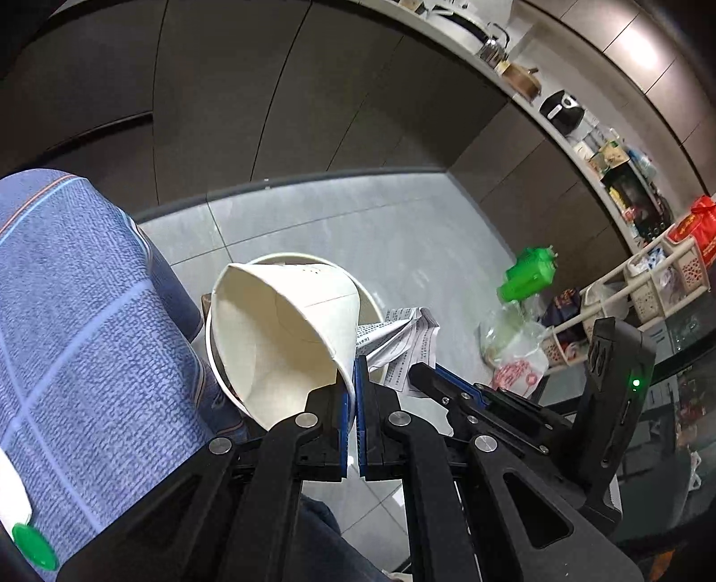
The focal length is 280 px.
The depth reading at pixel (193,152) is 23 inches.
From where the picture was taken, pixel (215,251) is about 30 inches away.
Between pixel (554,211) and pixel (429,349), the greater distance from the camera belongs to pixel (554,211).
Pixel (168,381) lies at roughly 5 inches from the camera.
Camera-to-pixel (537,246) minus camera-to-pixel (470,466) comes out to 51 inches.
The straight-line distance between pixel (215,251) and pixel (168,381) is 29 inches.
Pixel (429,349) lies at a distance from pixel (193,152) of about 31 inches.
